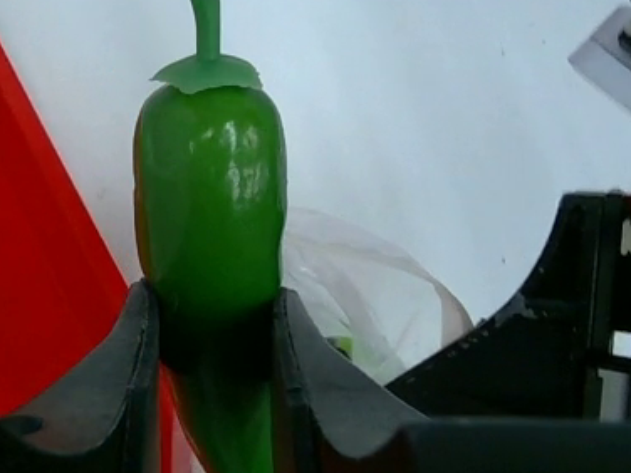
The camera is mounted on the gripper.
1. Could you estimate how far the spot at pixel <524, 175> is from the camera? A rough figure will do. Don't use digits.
Twenty-four inches.
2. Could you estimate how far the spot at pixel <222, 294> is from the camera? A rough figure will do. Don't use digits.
Five inches.
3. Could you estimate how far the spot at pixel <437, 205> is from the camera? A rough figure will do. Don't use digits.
Twenty-two inches.
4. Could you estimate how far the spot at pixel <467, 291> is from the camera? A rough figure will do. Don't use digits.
Twenty-two inches.
